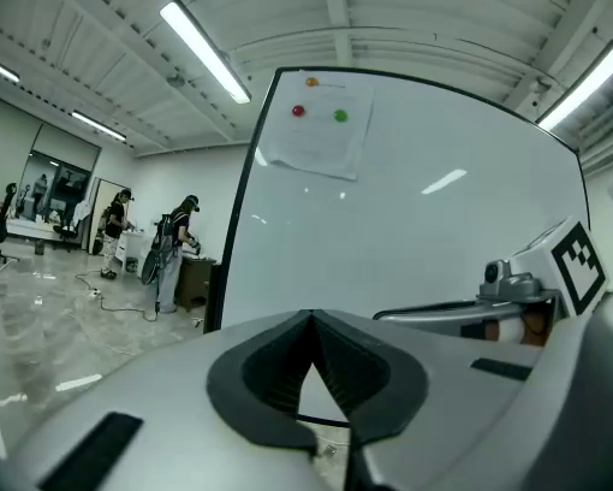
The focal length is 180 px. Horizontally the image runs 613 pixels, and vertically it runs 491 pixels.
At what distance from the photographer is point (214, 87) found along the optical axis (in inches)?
65.42

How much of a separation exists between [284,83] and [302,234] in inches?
16.98

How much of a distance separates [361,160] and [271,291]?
0.337 meters

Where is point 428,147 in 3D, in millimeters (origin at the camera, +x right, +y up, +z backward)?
(281, 218, -329)

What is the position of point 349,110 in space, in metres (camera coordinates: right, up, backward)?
(0.103, 0.324, -0.359)

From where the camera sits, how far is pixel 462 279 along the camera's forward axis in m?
0.311

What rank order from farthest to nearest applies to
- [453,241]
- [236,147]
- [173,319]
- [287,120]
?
1. [236,147]
2. [173,319]
3. [287,120]
4. [453,241]

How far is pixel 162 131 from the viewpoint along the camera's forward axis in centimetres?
278.3

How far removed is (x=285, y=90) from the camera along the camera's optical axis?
1.273ft

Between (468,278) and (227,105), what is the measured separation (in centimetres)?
308.3

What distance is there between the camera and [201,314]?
7.942ft

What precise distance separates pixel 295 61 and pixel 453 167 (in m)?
1.944

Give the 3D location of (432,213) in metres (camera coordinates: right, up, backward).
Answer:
(0.260, 0.061, -0.326)

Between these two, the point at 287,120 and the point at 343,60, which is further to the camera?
the point at 343,60

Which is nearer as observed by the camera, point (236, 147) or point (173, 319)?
point (173, 319)

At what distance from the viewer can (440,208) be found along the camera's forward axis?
32.3cm

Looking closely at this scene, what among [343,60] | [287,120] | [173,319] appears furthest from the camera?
[173,319]

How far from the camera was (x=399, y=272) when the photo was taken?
33.4 cm

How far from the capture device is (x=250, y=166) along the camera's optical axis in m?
0.388

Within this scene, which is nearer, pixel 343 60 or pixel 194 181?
pixel 343 60

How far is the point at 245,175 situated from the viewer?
0.389 meters

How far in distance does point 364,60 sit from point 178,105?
275.7 centimetres

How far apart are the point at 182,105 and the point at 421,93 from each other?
10.856 ft
